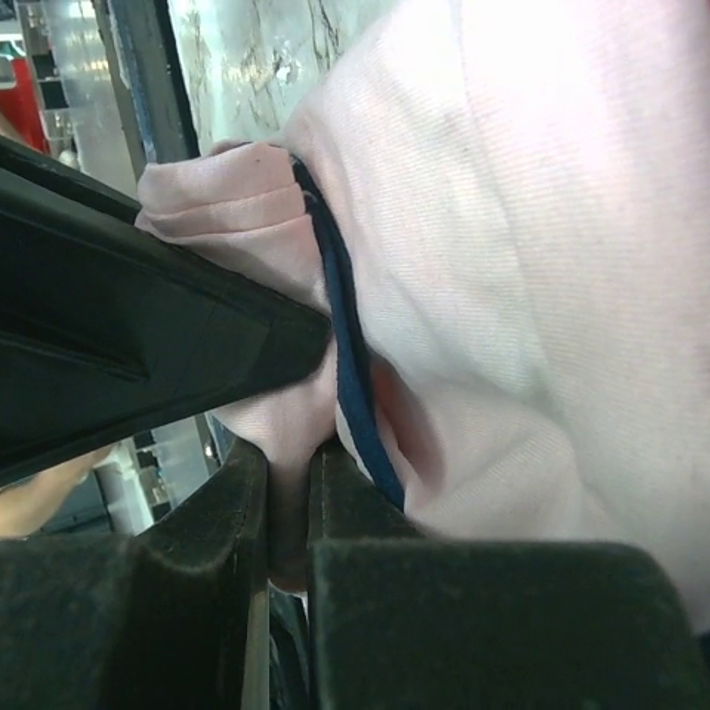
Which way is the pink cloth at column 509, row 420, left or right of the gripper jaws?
Hmm, right.

